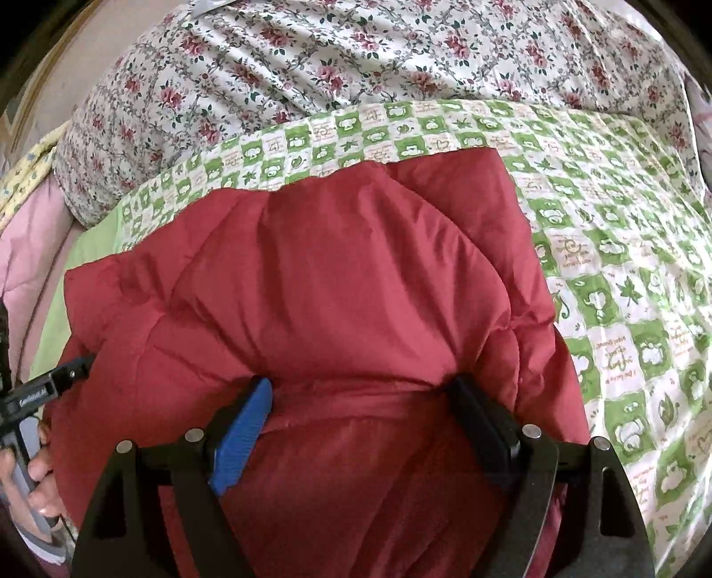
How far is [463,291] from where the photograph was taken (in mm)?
104

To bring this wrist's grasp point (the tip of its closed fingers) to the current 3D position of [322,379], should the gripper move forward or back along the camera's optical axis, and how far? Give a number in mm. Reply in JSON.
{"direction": "back", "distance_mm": 20}

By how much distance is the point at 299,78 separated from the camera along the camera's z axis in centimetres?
31.3

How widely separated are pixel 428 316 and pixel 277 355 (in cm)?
6.4

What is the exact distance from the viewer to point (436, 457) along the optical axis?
0.291 feet

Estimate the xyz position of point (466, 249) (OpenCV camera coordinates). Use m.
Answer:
(0.043, -0.023, 0.105)

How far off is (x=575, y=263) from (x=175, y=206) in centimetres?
59.1

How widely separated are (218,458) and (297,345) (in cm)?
5.6

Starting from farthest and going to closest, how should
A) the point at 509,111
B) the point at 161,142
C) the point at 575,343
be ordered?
the point at 161,142
the point at 509,111
the point at 575,343

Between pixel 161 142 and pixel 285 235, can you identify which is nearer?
pixel 285 235

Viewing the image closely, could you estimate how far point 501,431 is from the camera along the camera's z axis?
0.070 metres

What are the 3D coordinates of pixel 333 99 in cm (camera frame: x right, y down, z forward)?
(-4.4, -32.5, 34.5)

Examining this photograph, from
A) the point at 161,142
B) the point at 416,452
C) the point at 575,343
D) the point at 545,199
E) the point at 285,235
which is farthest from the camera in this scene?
the point at 161,142

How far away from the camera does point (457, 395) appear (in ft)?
0.321

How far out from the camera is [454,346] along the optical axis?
0.345 ft

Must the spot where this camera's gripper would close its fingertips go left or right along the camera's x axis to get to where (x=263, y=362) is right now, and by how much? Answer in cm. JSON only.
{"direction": "left", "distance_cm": 4.3}

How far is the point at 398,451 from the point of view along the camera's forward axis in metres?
0.092

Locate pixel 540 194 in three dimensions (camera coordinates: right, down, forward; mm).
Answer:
(178, -109, 215)

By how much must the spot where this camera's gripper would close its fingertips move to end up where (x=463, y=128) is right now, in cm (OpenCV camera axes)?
(13.6, -27.3, 16.6)

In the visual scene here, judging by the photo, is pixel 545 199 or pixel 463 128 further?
pixel 463 128

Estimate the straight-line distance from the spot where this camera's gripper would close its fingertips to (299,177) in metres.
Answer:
0.320

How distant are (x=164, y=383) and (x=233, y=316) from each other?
0.054 meters

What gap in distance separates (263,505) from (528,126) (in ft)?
1.568

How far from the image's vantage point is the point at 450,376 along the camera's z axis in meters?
0.106

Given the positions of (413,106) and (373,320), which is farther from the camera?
(413,106)

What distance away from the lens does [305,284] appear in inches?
4.28

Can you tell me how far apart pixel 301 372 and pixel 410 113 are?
1.266 ft
